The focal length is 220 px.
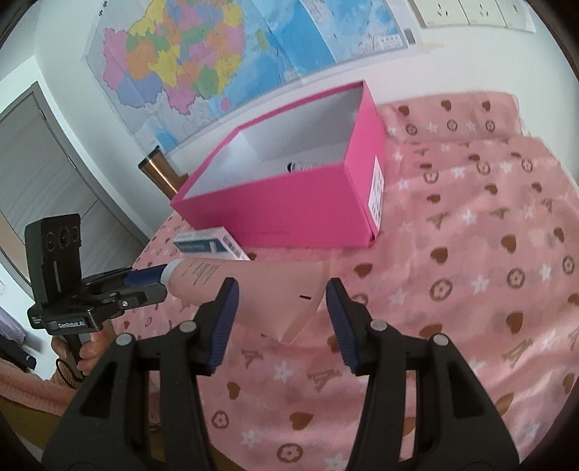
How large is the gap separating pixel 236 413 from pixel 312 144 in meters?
0.442

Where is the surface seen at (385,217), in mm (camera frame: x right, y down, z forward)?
(117, -11, 231)

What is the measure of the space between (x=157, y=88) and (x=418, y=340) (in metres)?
0.720

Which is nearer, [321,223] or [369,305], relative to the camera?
[369,305]

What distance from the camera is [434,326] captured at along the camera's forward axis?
12.8 cm

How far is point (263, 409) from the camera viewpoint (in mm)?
139

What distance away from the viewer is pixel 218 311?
0.085 m

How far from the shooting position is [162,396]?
0.134 feet

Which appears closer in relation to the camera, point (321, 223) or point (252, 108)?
point (321, 223)

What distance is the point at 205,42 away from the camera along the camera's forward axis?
1.095ft

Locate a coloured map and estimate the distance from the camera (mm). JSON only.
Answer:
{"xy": [188, 58], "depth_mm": 375}

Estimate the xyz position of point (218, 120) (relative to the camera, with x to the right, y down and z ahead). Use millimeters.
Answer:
(-156, -269, 498)

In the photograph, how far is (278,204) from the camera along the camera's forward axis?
21.9 centimetres

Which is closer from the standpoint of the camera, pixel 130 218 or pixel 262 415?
pixel 262 415

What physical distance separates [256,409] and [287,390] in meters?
0.034

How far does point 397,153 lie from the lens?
0.971ft

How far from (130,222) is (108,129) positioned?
749 mm

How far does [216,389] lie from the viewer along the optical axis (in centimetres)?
17.7
